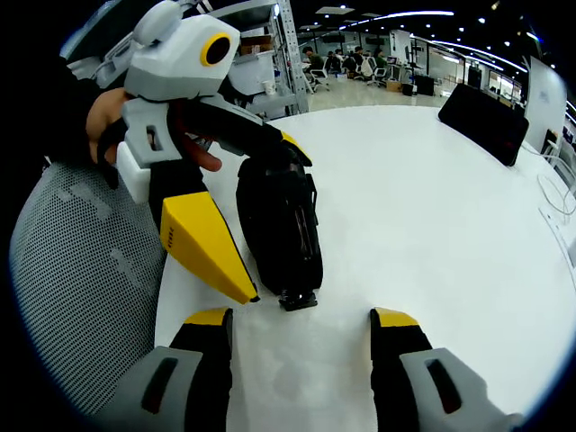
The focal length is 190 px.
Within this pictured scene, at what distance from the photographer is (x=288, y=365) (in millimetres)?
104

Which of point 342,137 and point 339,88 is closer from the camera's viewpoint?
point 342,137

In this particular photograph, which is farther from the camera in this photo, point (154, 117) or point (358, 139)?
point (358, 139)

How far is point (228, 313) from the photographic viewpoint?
9.9 centimetres

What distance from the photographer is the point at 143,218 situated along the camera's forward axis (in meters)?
0.196

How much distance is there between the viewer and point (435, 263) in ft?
0.424

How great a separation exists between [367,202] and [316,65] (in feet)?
14.764

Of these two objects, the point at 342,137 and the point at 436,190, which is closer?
the point at 436,190

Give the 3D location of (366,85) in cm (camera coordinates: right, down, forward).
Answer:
(175.6, -338.2, 359.2)

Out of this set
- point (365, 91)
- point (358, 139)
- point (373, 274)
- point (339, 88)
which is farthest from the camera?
point (339, 88)

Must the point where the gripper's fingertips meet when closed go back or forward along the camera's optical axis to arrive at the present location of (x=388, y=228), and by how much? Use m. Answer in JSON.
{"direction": "forward", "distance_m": 0.037}

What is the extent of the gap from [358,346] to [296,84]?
3.161 ft

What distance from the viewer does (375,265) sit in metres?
0.143

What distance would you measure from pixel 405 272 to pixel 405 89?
470.7 cm

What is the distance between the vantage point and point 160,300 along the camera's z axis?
150 millimetres

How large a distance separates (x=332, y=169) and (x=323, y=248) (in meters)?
0.117

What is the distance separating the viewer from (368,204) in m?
0.186

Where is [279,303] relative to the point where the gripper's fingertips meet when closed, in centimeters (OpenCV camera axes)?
(-1.6, 0.1, 1.1)

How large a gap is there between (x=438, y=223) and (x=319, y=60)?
4574mm

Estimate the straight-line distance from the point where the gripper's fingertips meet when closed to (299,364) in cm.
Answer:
4.1

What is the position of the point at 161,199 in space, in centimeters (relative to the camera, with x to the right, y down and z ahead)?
(-5.3, -0.9, 6.2)

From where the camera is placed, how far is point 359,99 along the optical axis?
2685mm

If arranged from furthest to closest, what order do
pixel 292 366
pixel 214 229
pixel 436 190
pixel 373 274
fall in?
pixel 436 190
pixel 373 274
pixel 292 366
pixel 214 229

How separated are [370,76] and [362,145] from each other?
5001mm

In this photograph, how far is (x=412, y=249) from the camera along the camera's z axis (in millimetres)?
143

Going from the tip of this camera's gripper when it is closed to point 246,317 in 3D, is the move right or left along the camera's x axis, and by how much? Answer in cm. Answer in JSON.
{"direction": "left", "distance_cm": 4.3}

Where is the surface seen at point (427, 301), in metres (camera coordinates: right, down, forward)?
(0.101, 0.061, 0.112)
